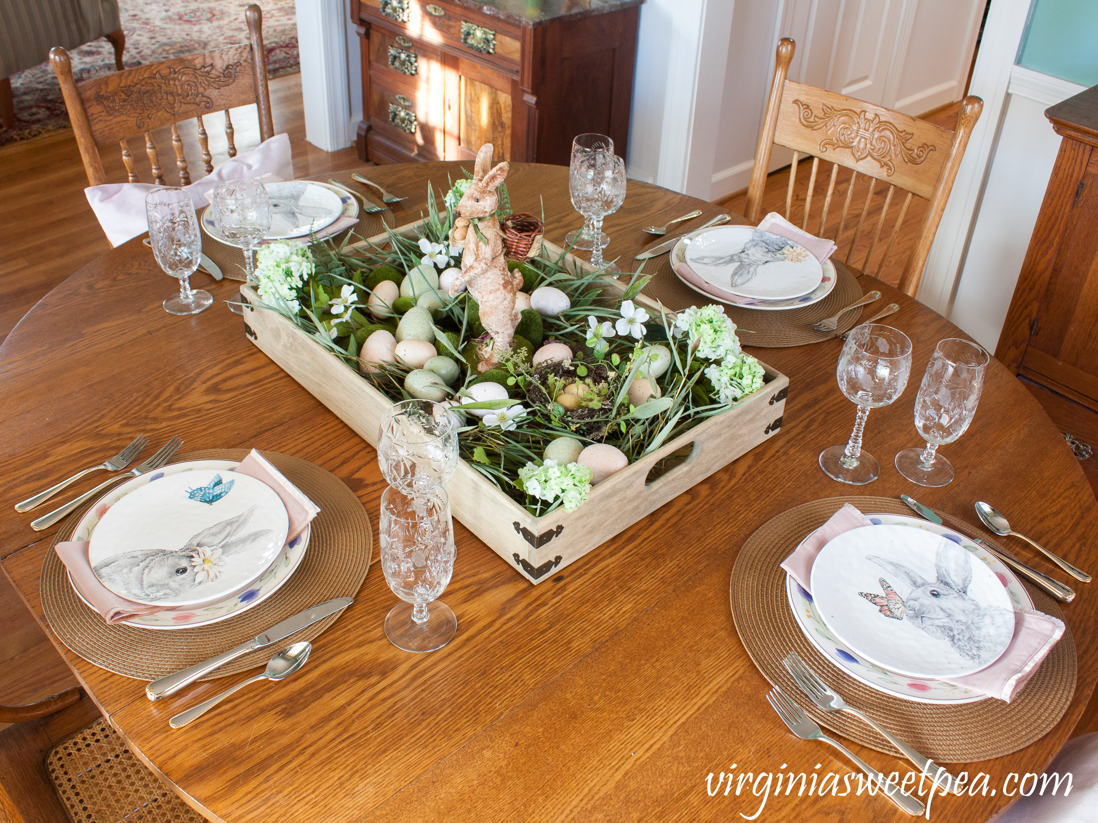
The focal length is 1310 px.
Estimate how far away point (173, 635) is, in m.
1.367
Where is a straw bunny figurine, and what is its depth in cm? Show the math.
Location: (485, 255)
Edge pixels: (481, 147), (496, 362)
Size in pixels = sqrt((496 - 481)**2 + (362 - 147)**2) = 216 px
Real size ~ 25.7 cm
Distance from the camera = focal length * real size / size in pixels = 1310 * 25.7 / 216 = 155.9 cm
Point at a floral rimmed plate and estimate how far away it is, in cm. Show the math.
Location: (882, 674)
Edge pixels: (820, 652), (1020, 584)
Size in pixels = sqrt((1020 - 820)**2 + (652 - 584)**2) = 211 px
Real size ~ 21.9 cm
Distance from the camera = focal length * real size / size in pixels = 1310 * 21.9 / 211 = 136.0 cm
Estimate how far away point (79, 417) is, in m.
1.654
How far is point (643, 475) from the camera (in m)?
1.482
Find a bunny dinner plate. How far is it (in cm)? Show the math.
Location: (912, 603)
Edge pixels: (814, 563), (1009, 640)
Size in pixels = sqrt((1009 - 814)**2 + (640 - 563)**2) = 210 px
Real size ~ 22.3 cm
Distance from the camera = focal length * real size / size in pixels = 1310 * 22.3 / 210 = 139.1 cm
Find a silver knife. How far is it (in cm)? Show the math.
Location: (246, 648)
Edge pixels: (145, 693), (351, 597)
Size in pixels = sqrt((351 - 145)**2 + (693 - 597)**2) = 227 px
Real size ~ 23.5 cm
Distance from the camera = focal length * real size / size in pixels = 1310 * 23.5 / 227 = 135.6 cm
